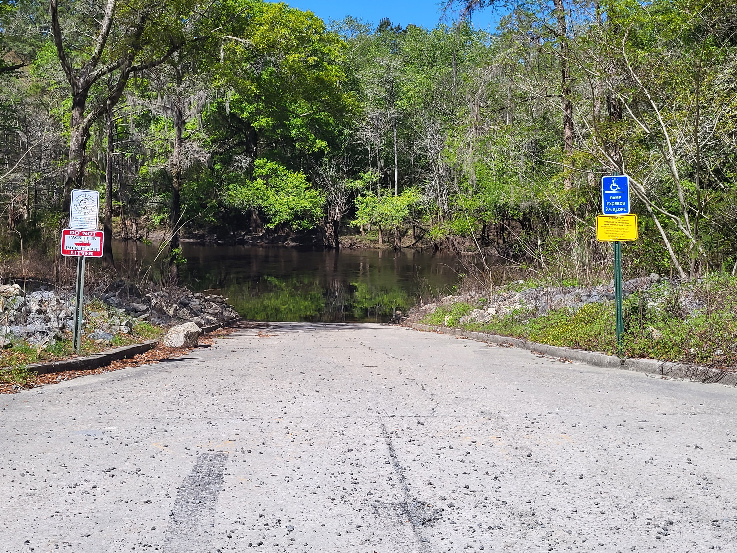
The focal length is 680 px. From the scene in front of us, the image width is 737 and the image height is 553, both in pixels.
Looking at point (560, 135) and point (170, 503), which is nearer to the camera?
point (170, 503)

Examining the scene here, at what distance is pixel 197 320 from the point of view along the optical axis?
63.8 ft

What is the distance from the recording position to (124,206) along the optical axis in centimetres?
5403

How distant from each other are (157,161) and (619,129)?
27631mm

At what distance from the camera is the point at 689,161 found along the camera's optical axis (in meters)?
16.4

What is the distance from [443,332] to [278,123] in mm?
39791

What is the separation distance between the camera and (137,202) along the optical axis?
2112 inches

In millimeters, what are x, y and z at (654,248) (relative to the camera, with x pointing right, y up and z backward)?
(7400, 714, -17734)

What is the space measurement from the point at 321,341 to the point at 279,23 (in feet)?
59.5

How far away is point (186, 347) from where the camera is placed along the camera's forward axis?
44.7ft

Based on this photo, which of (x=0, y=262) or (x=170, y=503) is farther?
(x=0, y=262)

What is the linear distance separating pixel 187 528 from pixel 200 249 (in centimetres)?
6061

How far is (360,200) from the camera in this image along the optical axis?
63406 millimetres

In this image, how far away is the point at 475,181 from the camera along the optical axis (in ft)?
111

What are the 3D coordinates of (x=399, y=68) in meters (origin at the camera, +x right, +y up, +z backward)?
(2.88, 19.25, -63.44)

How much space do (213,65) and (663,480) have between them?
18.1m

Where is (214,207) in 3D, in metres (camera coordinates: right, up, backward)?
(-10.60, 4.74, -47.16)

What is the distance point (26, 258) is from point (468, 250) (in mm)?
38076

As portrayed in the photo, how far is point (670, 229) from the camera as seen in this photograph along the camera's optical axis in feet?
56.0

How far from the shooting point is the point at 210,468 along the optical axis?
199 inches

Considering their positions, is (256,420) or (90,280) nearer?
(256,420)

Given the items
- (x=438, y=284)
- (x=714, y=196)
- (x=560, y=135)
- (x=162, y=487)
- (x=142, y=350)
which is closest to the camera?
(x=162, y=487)

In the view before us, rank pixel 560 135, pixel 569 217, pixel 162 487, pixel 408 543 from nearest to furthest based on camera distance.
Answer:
pixel 408 543 → pixel 162 487 → pixel 569 217 → pixel 560 135
